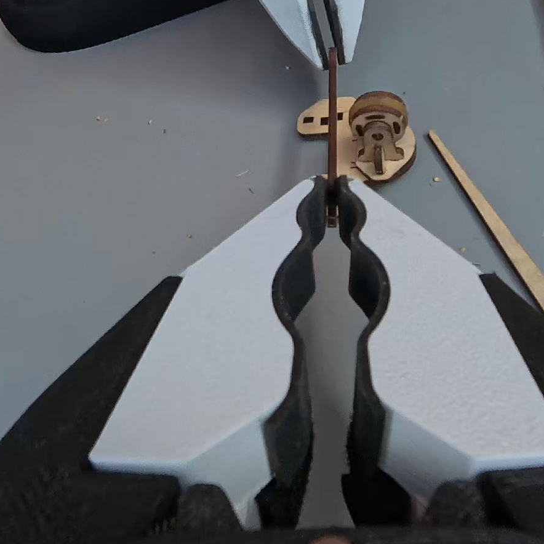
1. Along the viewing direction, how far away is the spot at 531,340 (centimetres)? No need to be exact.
8 cm
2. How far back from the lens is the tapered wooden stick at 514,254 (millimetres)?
155 mm
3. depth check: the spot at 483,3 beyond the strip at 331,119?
yes
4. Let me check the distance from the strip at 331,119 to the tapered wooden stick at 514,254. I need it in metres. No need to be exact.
0.08 m
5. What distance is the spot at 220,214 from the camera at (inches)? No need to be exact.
8 in
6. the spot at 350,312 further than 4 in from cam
yes
